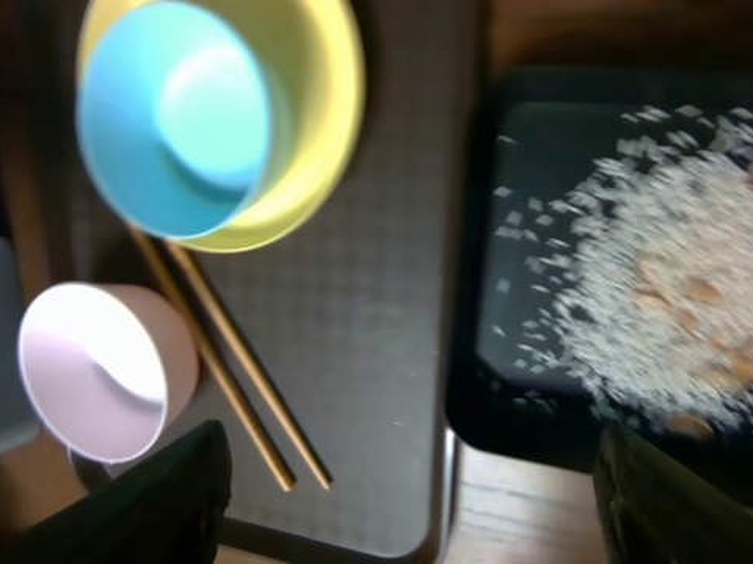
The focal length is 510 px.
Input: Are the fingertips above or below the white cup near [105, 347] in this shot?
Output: Below.
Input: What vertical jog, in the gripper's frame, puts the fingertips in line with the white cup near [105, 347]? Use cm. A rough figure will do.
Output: 13 centimetres down.
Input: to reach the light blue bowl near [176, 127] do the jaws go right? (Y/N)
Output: N
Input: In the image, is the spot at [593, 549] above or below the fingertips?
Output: Below.
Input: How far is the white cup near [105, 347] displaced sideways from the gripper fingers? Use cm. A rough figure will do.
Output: 22 centimetres left.
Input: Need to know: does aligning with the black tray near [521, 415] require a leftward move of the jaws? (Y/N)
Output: N
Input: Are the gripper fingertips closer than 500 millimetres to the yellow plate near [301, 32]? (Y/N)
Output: Y
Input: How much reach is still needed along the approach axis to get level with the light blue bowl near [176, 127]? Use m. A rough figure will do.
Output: Roughly 0.25 metres.
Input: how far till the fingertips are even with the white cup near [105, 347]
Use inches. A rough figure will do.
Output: Approximately 9 inches.
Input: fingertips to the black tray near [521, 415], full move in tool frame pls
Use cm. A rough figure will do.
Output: 6 centimetres right / 12 centimetres down / 16 centimetres forward.
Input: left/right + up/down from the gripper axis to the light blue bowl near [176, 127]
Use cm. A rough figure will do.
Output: 14 centimetres left / 3 centimetres up.
